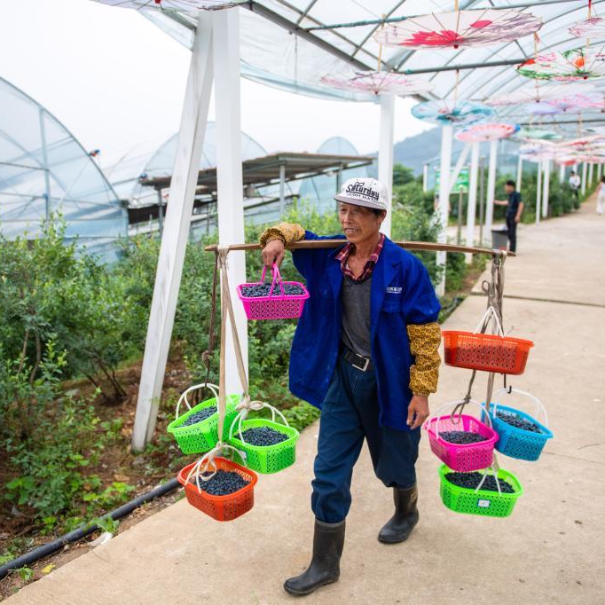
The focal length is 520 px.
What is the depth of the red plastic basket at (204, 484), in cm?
227.7
